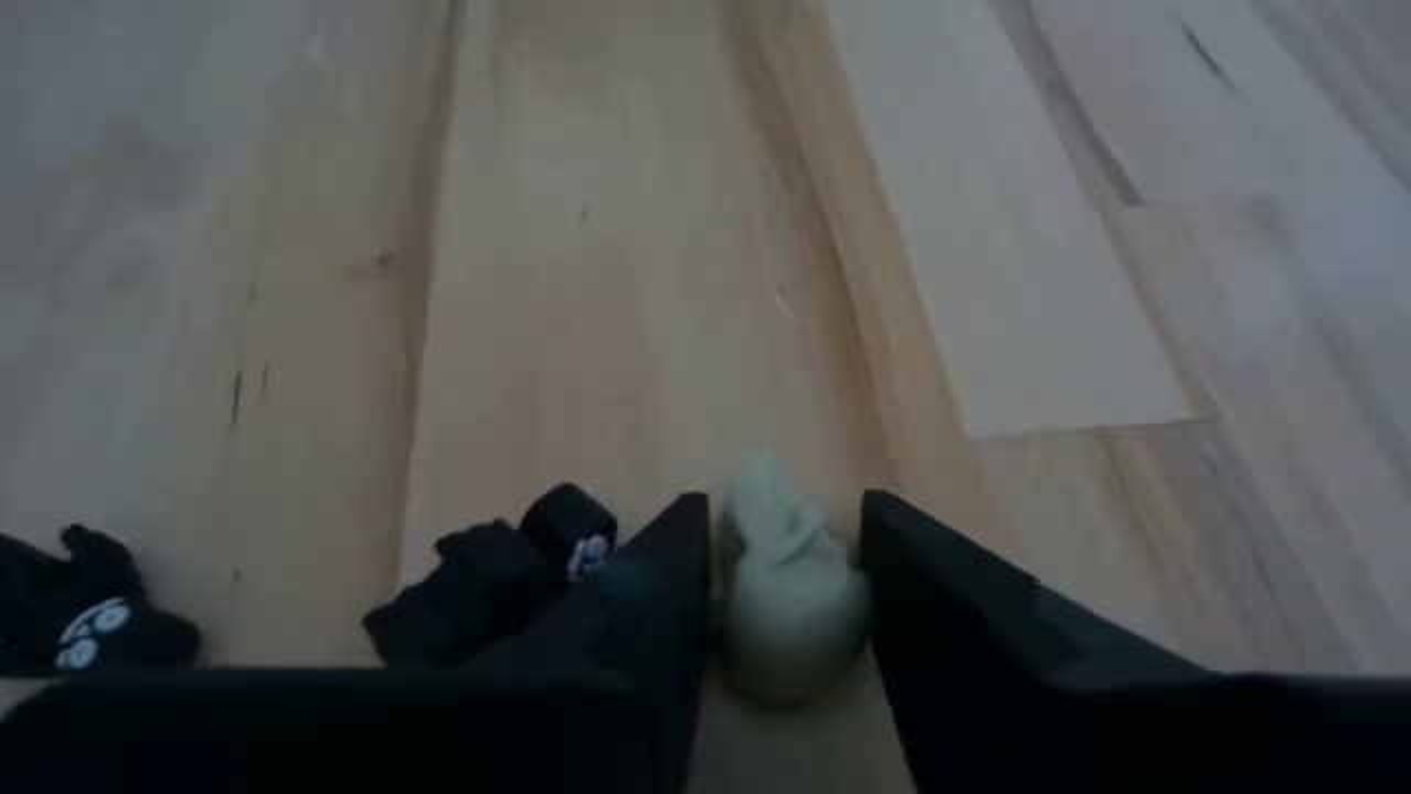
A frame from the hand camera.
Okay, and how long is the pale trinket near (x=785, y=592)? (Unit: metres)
0.03 metres
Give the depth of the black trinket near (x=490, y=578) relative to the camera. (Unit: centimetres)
9 centimetres
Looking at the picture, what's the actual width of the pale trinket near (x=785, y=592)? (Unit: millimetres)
20 millimetres
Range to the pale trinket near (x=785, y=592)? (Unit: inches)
4 inches
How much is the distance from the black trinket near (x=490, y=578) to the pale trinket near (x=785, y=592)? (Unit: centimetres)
4 centimetres
